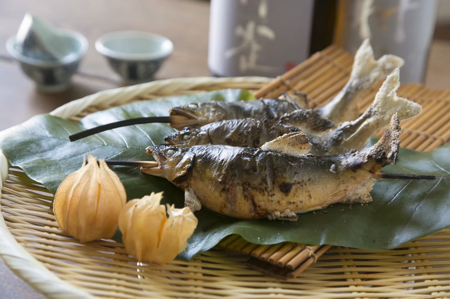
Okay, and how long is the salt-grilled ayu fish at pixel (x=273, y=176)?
5.7 inches.
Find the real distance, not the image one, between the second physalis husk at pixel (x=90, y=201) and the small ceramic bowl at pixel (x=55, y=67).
11.4 inches.
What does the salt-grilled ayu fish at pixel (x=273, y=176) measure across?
1.7 inches.
